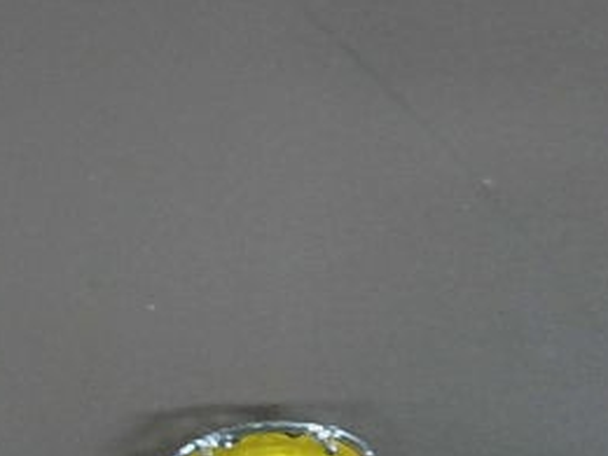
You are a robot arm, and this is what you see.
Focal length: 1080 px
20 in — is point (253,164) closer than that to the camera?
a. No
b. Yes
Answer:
b
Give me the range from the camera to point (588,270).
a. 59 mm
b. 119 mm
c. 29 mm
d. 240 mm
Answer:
d
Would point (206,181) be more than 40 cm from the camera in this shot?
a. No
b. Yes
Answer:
a
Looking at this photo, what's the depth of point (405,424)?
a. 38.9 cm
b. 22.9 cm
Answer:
b
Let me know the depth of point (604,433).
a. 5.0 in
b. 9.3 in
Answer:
b
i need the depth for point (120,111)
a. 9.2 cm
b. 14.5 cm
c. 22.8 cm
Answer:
c
